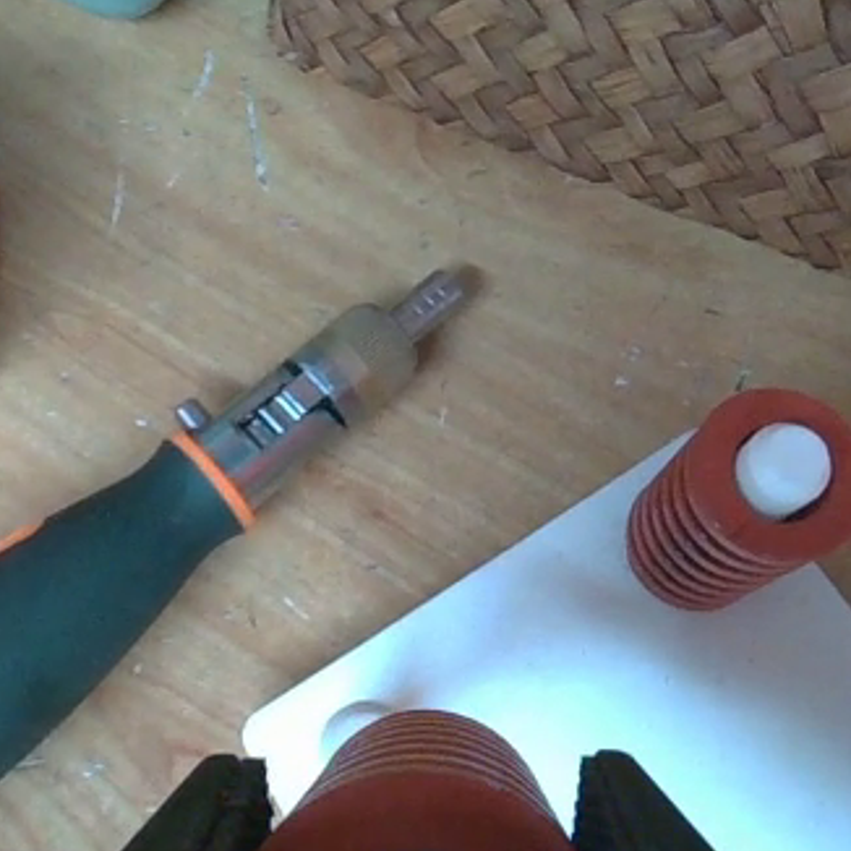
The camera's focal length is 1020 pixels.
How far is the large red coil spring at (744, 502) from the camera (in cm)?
16.4
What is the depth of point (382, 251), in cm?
25.2
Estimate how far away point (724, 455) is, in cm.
16.6
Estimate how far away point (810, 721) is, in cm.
20.4
